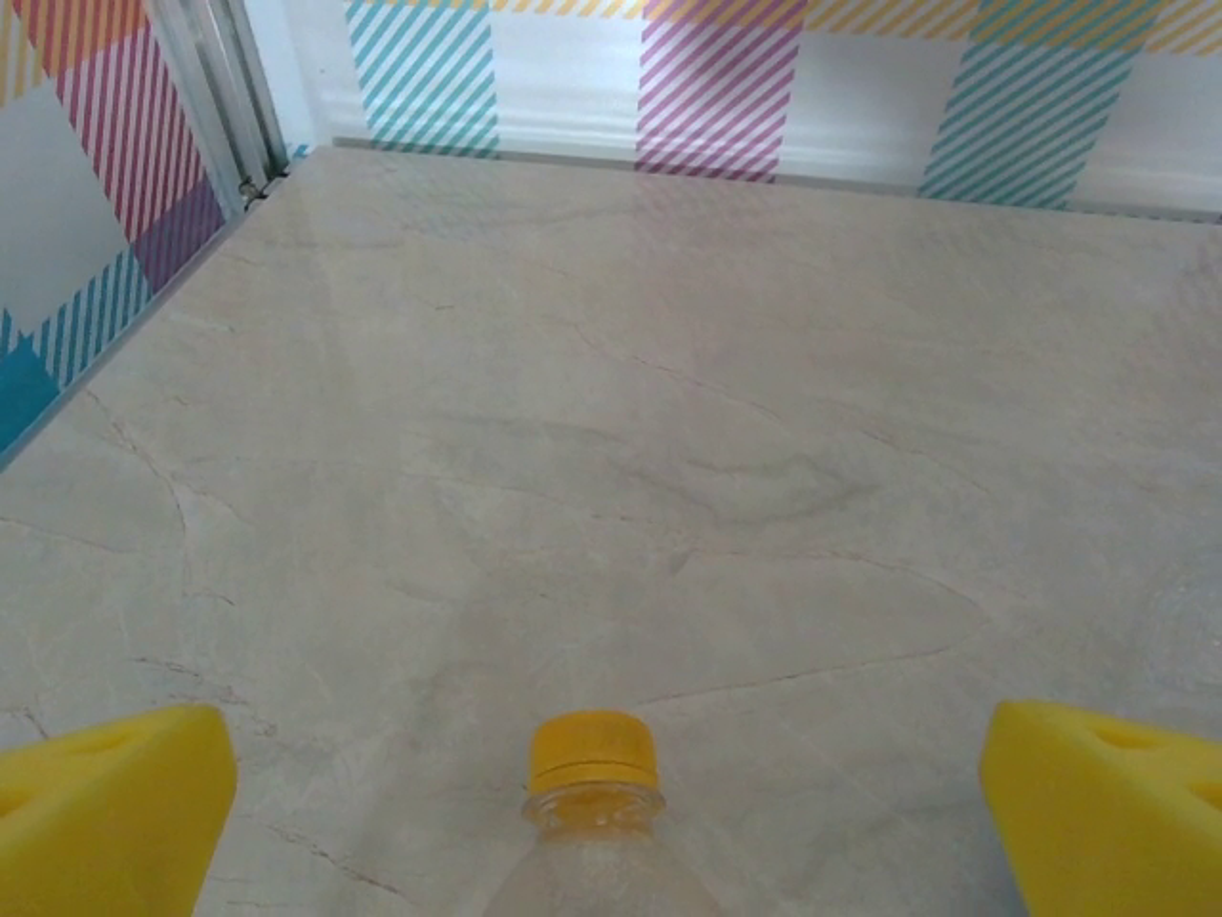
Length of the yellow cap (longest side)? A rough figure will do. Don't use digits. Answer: one inch
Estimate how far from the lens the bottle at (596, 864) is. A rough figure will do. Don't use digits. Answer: seven inches
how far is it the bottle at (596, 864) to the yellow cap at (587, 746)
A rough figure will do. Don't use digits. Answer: two inches
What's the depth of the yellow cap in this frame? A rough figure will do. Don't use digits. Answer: seven inches
